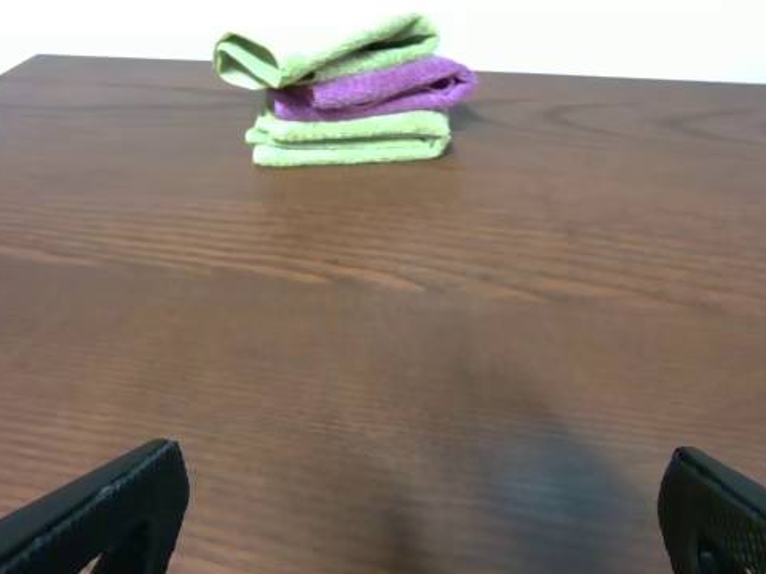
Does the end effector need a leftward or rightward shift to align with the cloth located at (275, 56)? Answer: left
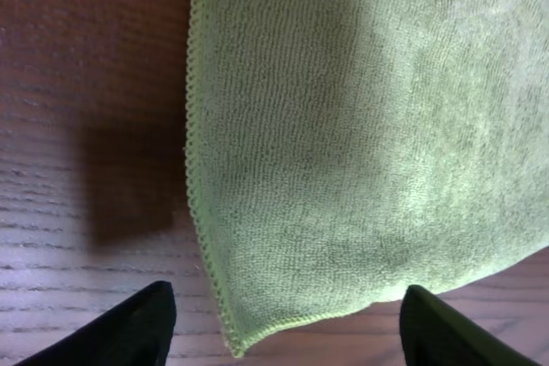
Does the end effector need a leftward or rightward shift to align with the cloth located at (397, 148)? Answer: right
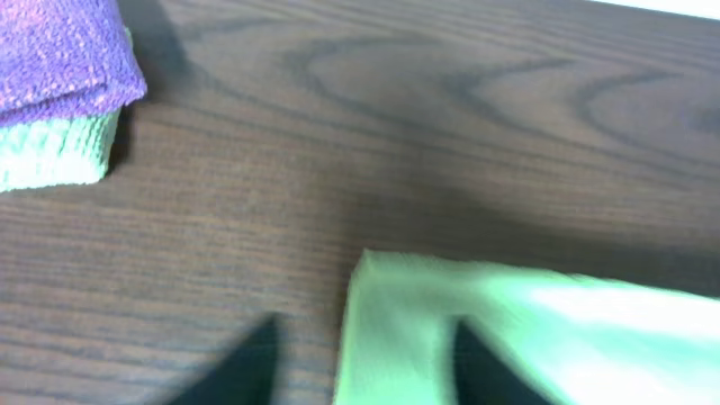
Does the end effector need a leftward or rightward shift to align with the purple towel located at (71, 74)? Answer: left
